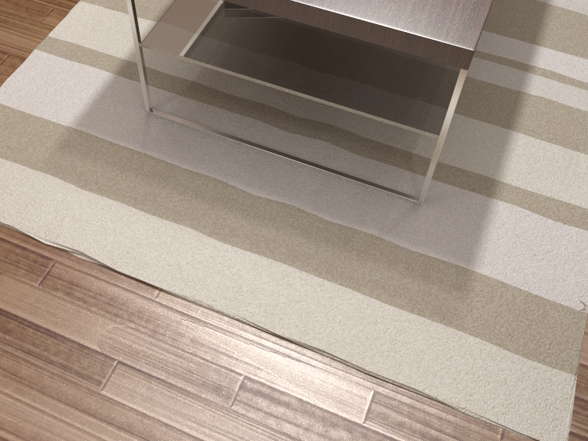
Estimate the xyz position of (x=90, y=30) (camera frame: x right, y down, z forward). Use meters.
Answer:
(-0.68, -0.64, 2.25)

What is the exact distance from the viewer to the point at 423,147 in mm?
2023

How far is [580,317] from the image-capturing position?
68.7 inches

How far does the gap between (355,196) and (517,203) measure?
442 millimetres

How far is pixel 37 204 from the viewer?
6.04 feet

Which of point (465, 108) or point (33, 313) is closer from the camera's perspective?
point (33, 313)

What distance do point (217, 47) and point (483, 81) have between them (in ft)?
2.85

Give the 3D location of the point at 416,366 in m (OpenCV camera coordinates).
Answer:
(0.28, 0.34, 1.64)

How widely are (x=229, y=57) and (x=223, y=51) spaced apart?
27mm

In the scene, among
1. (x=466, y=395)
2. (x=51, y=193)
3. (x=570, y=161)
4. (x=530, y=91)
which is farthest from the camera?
(x=530, y=91)

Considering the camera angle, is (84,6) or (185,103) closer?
(185,103)

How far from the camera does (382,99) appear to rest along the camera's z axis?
69.3 inches

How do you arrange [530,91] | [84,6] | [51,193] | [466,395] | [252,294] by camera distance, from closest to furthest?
[466,395]
[252,294]
[51,193]
[530,91]
[84,6]

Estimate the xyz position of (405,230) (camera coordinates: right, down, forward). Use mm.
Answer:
(295, 26, 1853)

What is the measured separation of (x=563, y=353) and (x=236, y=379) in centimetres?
77

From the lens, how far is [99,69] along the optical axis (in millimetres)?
2144

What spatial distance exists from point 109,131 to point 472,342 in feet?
3.79

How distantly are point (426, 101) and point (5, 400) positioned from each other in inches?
48.5

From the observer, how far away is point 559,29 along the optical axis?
7.72 feet

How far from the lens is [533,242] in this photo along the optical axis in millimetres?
1861

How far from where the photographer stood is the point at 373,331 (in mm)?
1683

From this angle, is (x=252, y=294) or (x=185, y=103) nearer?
(x=252, y=294)

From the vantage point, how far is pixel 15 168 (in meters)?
1.90
